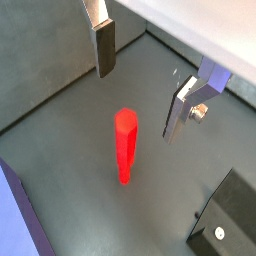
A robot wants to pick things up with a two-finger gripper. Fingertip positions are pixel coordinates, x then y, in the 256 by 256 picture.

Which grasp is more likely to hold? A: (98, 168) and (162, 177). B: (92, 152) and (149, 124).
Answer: B

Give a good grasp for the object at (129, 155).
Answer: [[105, 142], [145, 145]]

